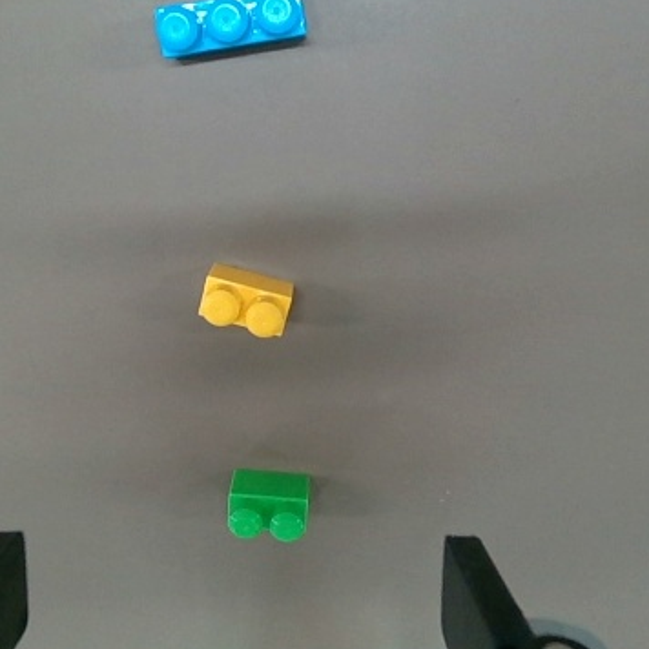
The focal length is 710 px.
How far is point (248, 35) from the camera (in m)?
0.45
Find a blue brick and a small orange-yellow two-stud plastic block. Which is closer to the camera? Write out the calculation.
Blue brick: pixel (234, 20), depth ≈ 43.6 cm
Small orange-yellow two-stud plastic block: pixel (243, 298), depth ≈ 50.0 cm
Comparison: 43.6 < 50.0
Answer: blue brick
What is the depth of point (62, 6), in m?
0.48
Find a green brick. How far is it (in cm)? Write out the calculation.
Position in the image: (267, 502)
Opposite edges: (228, 501), (306, 508)
Span in pixels = √((306 - 228)² + (508 - 501)²) = 78 px
True span ≈ 6.1 cm
Depth = focal length · true span / span in pixels = 710 · 6.1 / 78 = 55.5 cm
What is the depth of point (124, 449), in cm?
58.1
